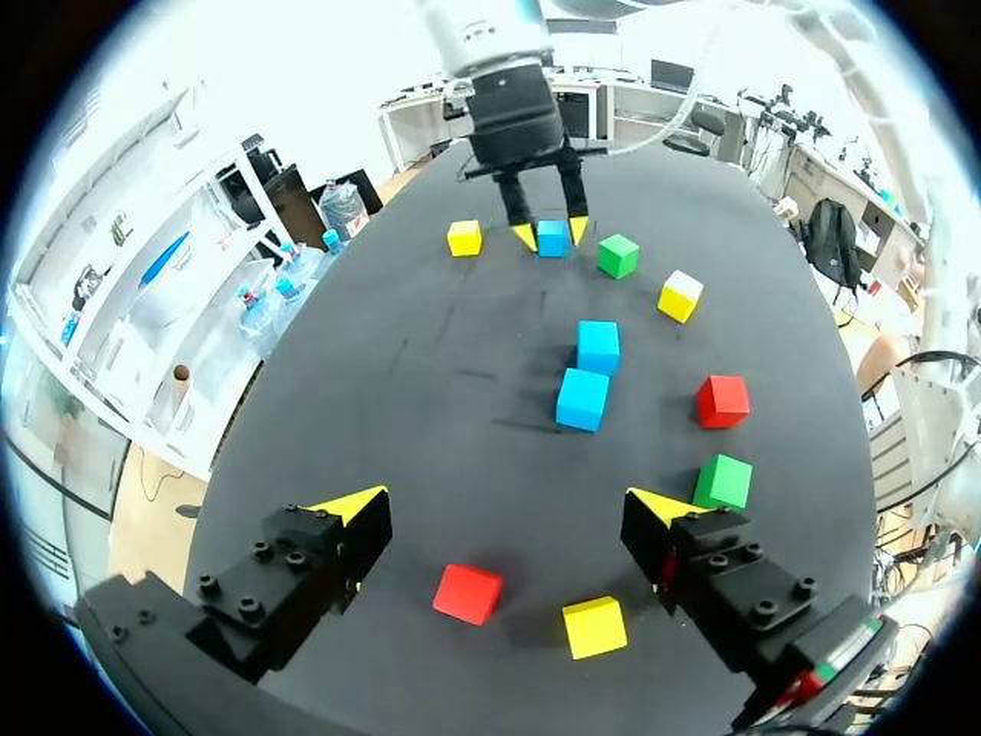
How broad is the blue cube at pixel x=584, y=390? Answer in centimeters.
3.0
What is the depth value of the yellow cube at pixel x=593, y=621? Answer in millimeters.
130
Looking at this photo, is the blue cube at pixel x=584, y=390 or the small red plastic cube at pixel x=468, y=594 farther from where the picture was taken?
blue cube
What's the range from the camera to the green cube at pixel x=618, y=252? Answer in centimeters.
27.9
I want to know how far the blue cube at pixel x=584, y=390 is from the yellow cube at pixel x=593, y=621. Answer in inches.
5.7
